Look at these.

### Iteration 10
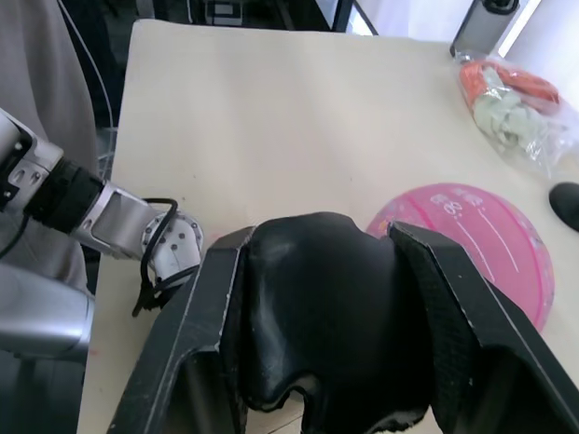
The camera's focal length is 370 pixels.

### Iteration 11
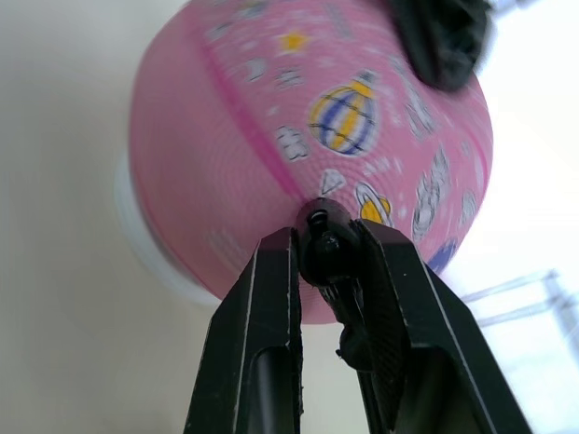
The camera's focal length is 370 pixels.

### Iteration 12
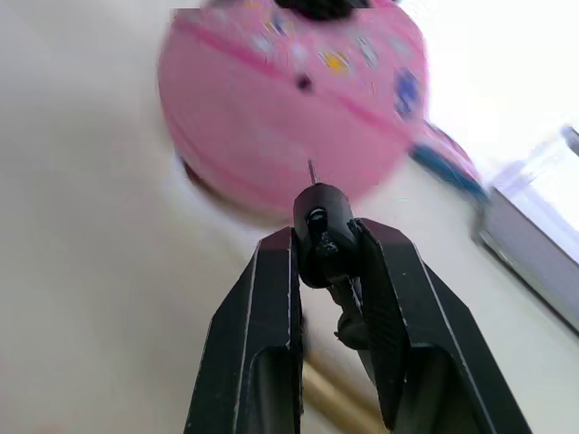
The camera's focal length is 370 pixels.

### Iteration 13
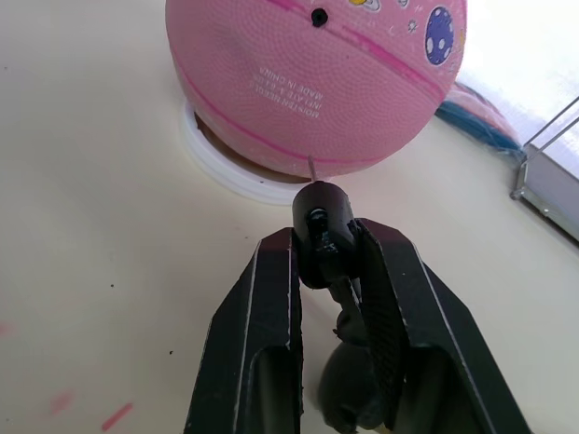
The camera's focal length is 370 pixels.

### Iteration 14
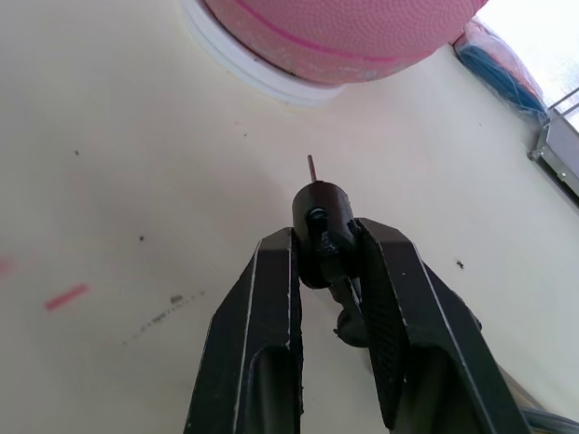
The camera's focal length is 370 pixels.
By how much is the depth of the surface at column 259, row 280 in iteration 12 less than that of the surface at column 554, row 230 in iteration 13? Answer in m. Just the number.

0.409

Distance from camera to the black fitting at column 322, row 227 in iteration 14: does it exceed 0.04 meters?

Yes.

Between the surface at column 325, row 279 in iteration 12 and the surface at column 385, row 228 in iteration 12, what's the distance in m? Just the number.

0.020

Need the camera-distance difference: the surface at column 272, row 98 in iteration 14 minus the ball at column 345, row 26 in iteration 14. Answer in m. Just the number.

0.069

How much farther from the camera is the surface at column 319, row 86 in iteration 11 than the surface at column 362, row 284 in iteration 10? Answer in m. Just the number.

0.039

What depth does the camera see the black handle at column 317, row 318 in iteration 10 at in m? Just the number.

0.070

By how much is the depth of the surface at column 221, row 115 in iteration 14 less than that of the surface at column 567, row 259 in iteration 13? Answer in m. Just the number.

0.246

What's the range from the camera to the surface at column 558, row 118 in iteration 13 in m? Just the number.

0.602

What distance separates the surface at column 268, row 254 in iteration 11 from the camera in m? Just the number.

0.081

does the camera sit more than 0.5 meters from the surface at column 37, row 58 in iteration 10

Yes.

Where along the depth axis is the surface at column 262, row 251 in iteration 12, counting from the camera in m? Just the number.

0.083

